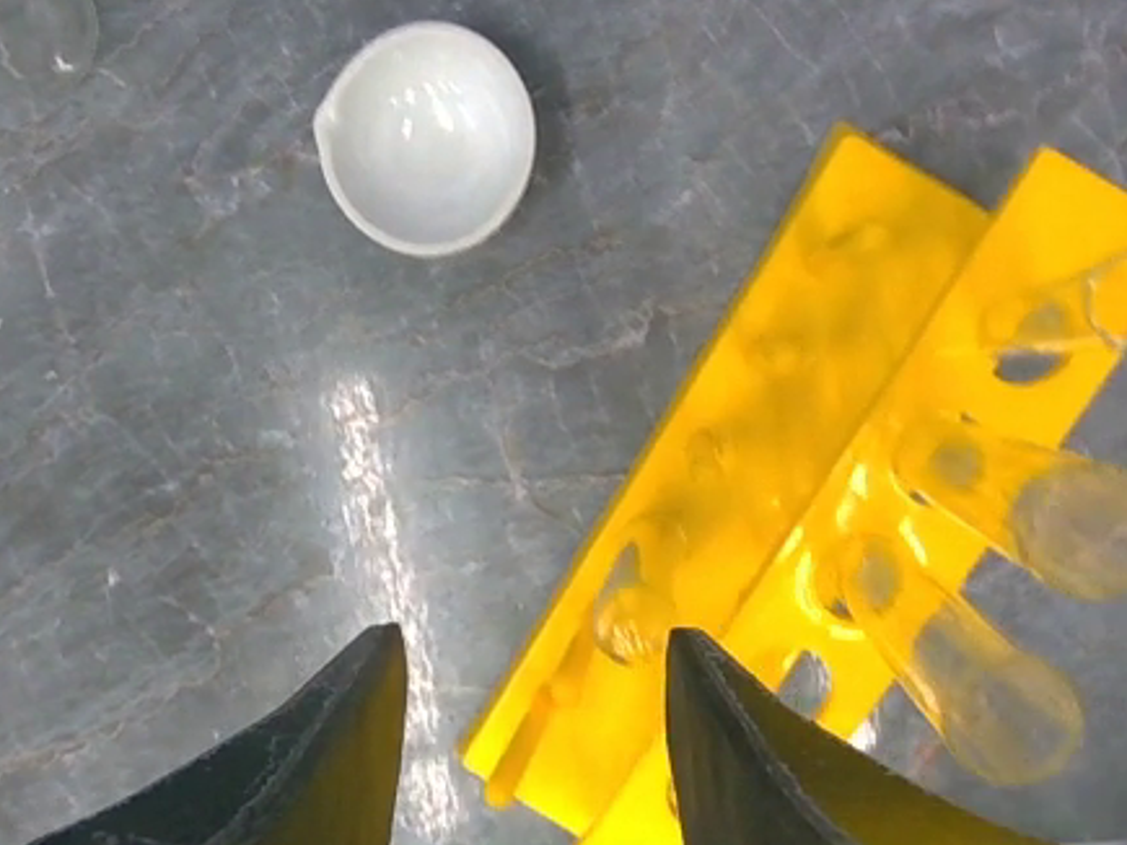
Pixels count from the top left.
The small white domed dish seen at (428, 115) stays put while the test tube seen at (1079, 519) is moved to it. Is that move closer to the camera or farther from the camera?
Options: farther | closer
=> farther
Ignoring left and right, is the small white domed dish seen at (428, 115) up or down from the test tube in the picture?
Options: up | down
=> up
To put the test tube where the small white domed dish seen at (428, 115) is, should it go right or left in the photo?
Options: left | right
=> left
Given a maximum jaw aperture of 15 centimeters, is the small white domed dish seen at (428, 115) narrow enough to be grasped between the jaws?
Options: No | Yes
=> Yes
